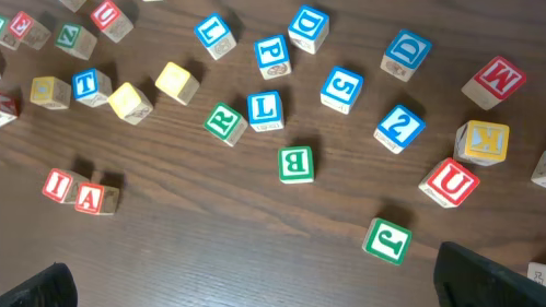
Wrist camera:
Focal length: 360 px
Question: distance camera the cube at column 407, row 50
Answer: 0.317 meters

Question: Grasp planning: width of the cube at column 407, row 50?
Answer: 0.030 meters

